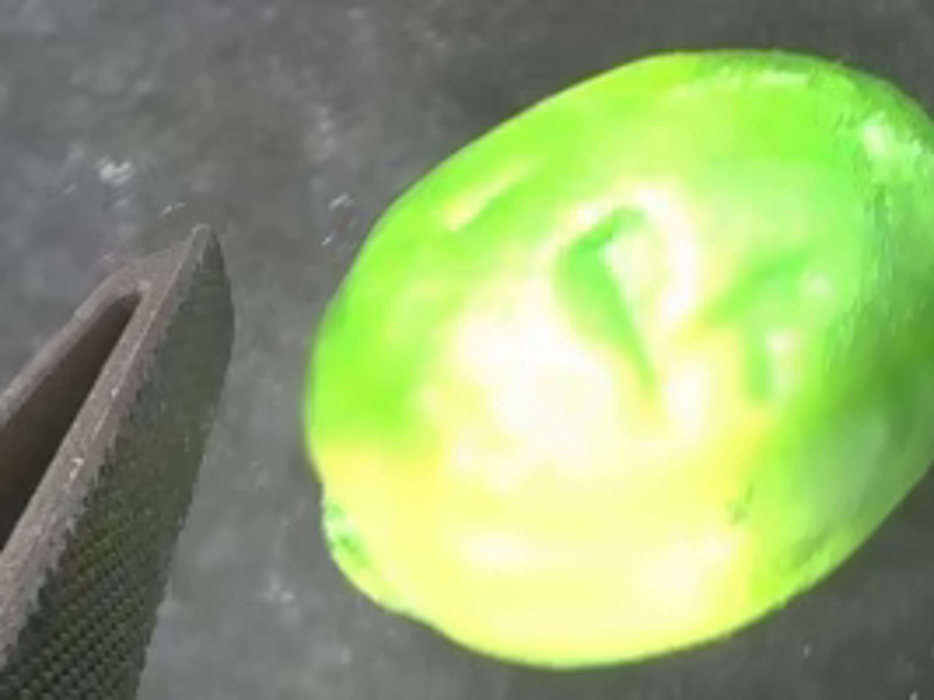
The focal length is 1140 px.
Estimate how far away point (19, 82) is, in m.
0.161
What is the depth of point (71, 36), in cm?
15.9
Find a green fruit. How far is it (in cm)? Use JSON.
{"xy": [638, 376], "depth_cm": 10.8}
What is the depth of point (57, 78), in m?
0.160
